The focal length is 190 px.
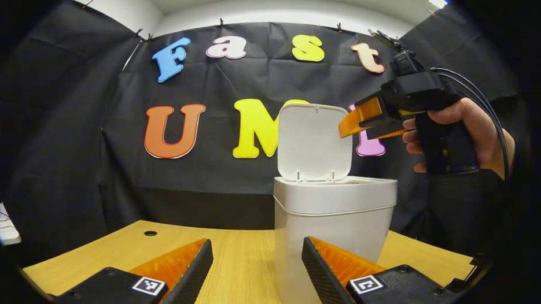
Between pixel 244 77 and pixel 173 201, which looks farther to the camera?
pixel 244 77

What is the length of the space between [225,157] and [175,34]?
3.085ft

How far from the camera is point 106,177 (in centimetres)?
57.5

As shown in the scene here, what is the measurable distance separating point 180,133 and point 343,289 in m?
0.789

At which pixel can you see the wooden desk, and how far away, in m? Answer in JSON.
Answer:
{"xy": [239, 299], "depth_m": 0.245}

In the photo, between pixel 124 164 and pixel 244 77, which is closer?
pixel 124 164

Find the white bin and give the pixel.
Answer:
(335, 241)

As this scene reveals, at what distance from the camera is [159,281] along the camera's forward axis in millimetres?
57

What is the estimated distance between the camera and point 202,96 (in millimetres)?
761

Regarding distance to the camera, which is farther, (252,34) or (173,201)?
(252,34)

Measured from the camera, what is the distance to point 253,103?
76.1 cm

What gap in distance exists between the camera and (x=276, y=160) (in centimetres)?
72.4

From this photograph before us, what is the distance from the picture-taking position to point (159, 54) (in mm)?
766

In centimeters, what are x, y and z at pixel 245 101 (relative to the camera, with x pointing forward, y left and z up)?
(75.9, 10.4, 24.7)

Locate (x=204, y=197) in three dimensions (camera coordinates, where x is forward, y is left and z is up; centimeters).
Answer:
(65.3, 25.2, -19.8)

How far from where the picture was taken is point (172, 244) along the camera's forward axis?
17.97 inches

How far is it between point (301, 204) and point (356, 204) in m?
0.074

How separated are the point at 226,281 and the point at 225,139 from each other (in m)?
0.577

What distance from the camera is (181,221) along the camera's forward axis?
642 mm
